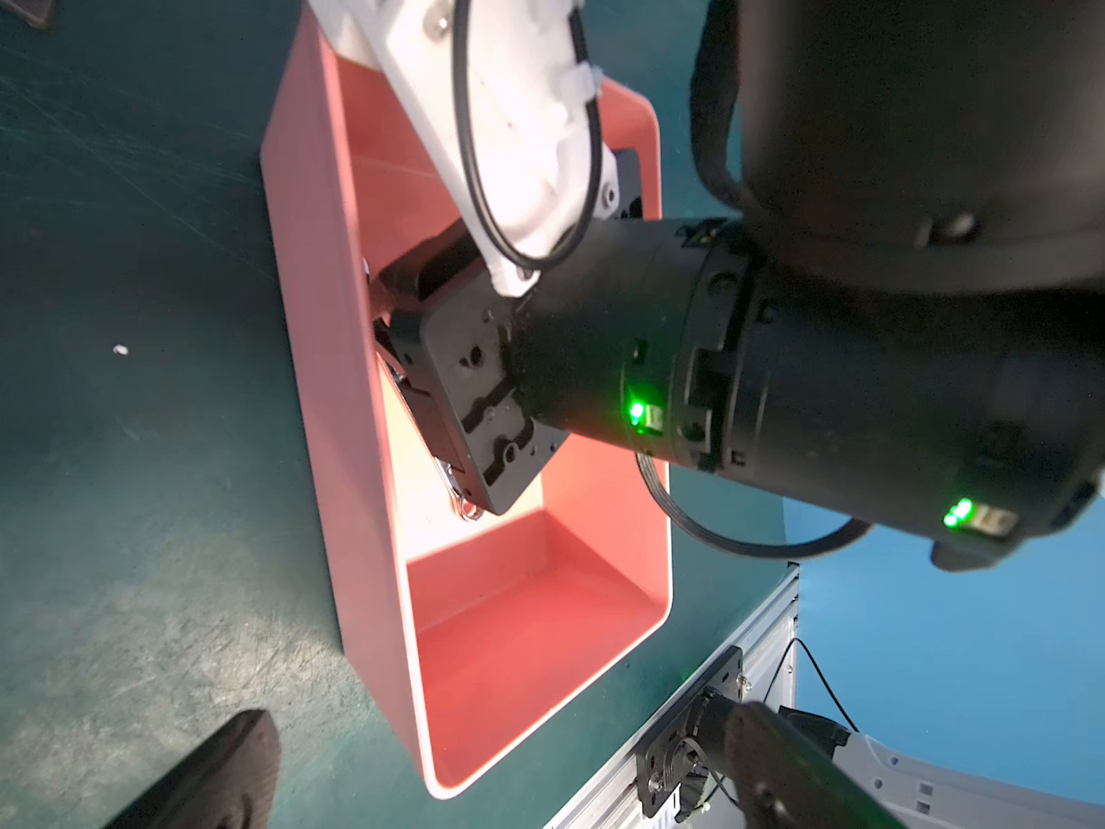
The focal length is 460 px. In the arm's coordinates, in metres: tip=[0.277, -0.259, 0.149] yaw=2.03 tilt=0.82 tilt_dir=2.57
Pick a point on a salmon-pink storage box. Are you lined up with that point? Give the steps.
Salmon-pink storage box: pixel (493, 611)
Spot straight below the gripper: (381, 602)
Error right in the image ≈ 0.102 m
Error up in the image ≈ -0.058 m
Image right, in the arm's axes = (cos(yaw), sin(yaw)) = (cos(2.03), sin(2.03)) = (-0.443, 0.896)
Image up, in the arm's axes = (-sin(yaw), cos(yaw)) = (-0.896, -0.443)
Move = error right · image right + error up · image up = 0.102 · (-0.443, 0.896) + (-0.058) · (-0.896, -0.443) = (0.007, 0.117) m
Goal = tip + move = (0.277, -0.259) + (0.007, 0.117) = (0.284, -0.142) m
Distance to move = √(0.007² + 0.117²) = 0.117 m
Lined up (within 0.02 m)? 0.117 ≥ 0.02, so no
